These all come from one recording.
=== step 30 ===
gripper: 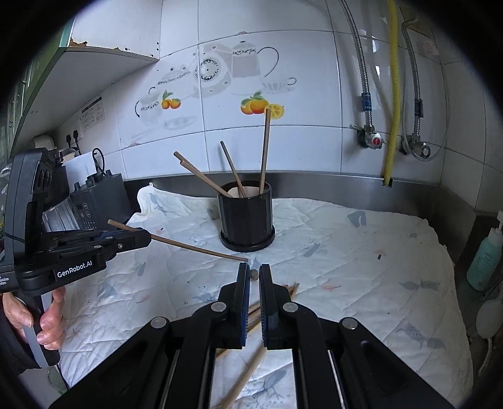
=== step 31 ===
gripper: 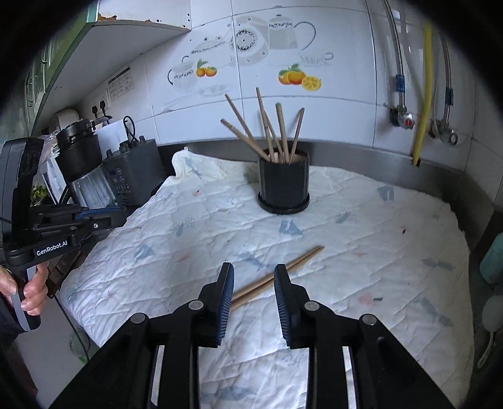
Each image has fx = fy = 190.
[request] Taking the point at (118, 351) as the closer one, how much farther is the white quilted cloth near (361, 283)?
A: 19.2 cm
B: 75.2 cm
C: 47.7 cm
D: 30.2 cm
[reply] A: 19.2 cm
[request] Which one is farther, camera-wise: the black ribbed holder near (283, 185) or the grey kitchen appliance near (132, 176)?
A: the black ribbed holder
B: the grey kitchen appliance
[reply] B: the grey kitchen appliance
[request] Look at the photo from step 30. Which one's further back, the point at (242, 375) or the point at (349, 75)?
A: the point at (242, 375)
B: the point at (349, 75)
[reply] B: the point at (349, 75)
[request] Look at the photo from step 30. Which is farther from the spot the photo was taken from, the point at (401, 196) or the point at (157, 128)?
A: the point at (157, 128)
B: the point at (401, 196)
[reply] A: the point at (157, 128)
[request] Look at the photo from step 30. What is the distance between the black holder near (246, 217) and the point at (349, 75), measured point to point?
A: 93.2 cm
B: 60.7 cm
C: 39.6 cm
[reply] C: 39.6 cm
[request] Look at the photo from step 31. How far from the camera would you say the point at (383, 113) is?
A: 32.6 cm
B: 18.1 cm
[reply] A: 32.6 cm
